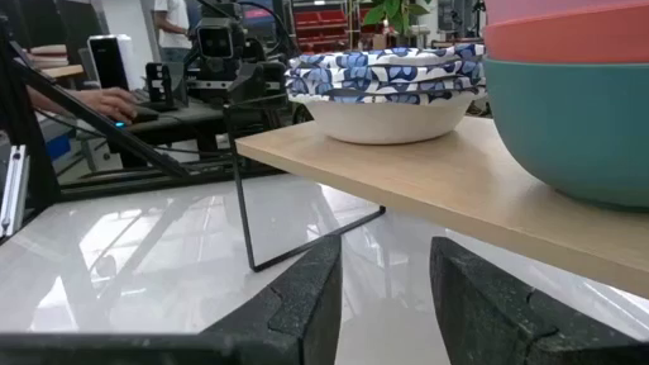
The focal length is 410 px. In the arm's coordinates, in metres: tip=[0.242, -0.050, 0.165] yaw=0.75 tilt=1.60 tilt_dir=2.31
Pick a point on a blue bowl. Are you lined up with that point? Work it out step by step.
Blue bowl: at (626, 132)
Where the gripper would land if it went straight down: below the image
Error right in the image ≈ 0.098 m
Error up in the image ≈ 0.057 m
Image right, in the arm's axes = (cos(yaw), sin(yaw)) = (cos(0.75), sin(0.75)) = (0.732, 0.682)
Image up, in the arm's axes = (-sin(yaw), cos(yaw)) = (-0.682, 0.732)
Move = error right × image right + error up × image up = 0.098 × (0.732, 0.682) + 0.057 × (-0.682, 0.732) = (0.033, 0.109) m
New position = tip + move = (0.242, -0.050) + (0.033, 0.109) = (0.275, 0.059) m
Distance to move = √(0.033² + 0.109²) = 0.114 m
Lined up (within 0.02 m)? 0.114 ≥ 0.02, so no
